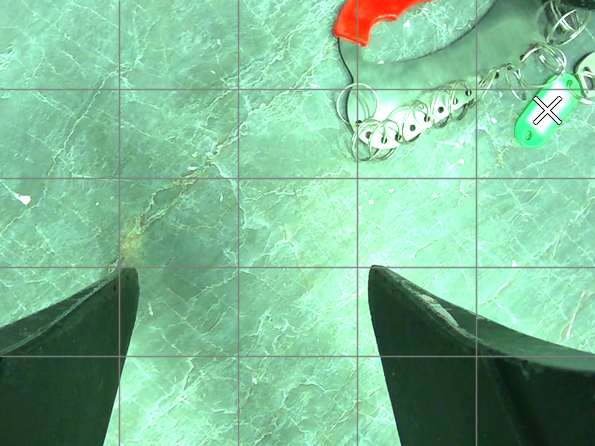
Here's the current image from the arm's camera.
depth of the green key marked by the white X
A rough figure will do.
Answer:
24 centimetres.
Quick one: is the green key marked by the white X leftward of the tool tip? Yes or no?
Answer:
No.
